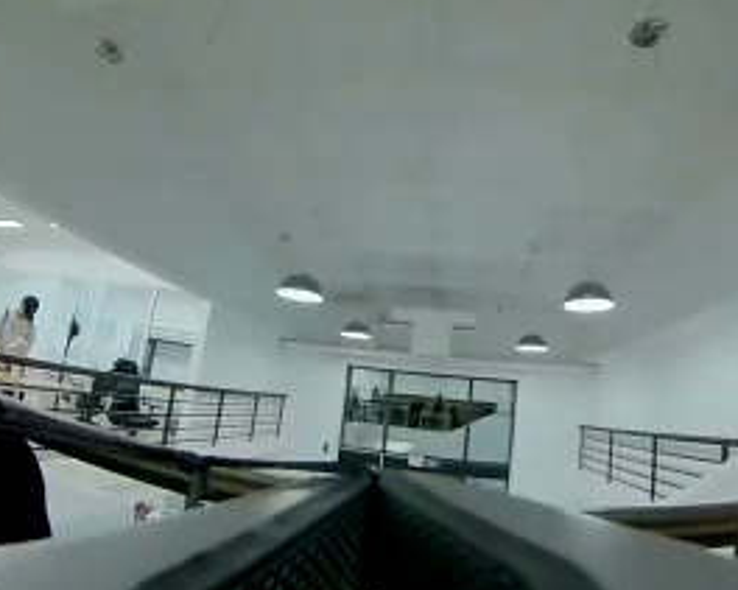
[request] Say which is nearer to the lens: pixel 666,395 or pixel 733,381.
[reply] Pixel 733,381.
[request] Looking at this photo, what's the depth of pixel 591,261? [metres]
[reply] 4.98m.
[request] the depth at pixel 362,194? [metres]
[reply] 4.39m.
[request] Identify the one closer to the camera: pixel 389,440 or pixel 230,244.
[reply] Pixel 230,244.
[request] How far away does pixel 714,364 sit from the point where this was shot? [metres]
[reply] 3.64m.
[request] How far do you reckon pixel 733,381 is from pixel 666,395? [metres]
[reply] 1.23m.
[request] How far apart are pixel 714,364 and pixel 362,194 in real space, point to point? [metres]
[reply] 4.17m.
